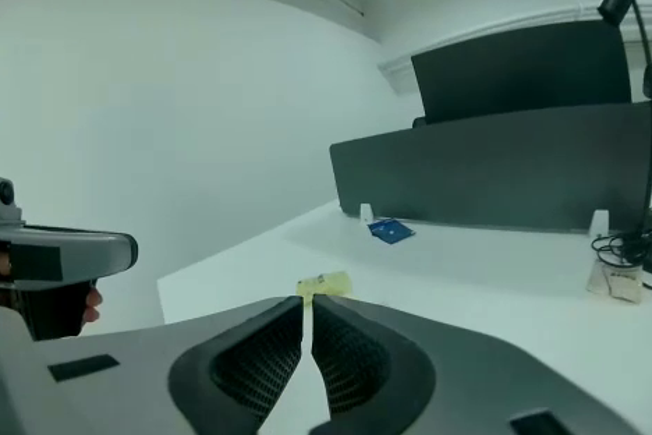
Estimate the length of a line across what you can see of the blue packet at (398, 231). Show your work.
True size: about 10.9 cm
Endpoints: (371, 231), (414, 231)
Apparent size = 414 - 371 = 43 px
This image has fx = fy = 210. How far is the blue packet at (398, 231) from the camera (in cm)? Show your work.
Distance from the camera = focal length * true size / apparent size = 210 * 10.9 / 43 = 53.2 cm
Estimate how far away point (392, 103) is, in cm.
289.0
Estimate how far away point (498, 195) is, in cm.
35.8
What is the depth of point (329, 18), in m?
2.140
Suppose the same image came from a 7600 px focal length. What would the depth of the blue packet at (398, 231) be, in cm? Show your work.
Distance from the camera = focal length * true size / apparent size = 7600 * 10.9 / 43 = 1926.5 cm
